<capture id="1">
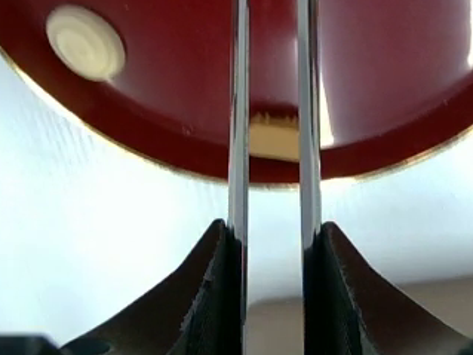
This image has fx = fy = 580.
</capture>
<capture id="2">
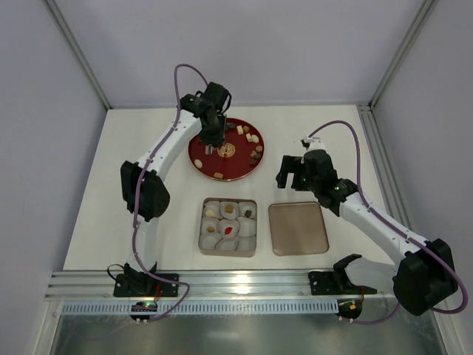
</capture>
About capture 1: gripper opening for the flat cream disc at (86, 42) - 2.7 cm
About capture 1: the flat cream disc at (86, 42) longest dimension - 3.9 cm
